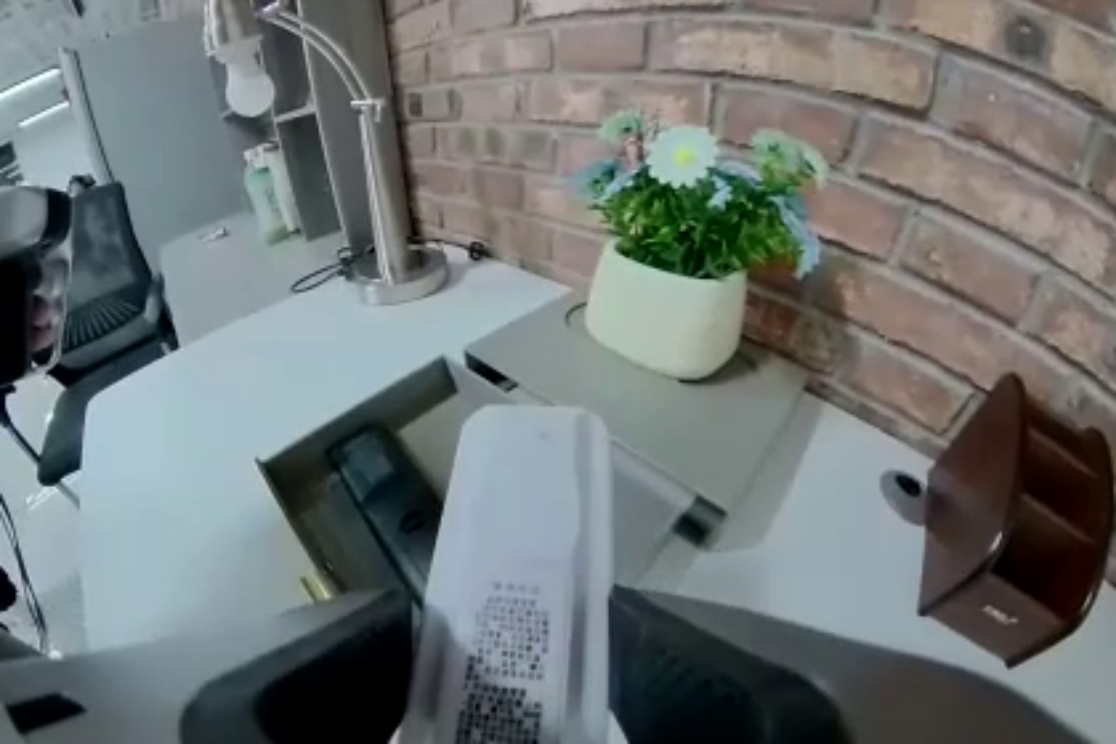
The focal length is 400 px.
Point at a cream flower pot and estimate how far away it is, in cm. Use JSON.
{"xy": [676, 325], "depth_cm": 27.2}
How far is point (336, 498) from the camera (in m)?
0.28
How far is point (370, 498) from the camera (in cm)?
25.8
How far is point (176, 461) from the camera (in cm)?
31.8
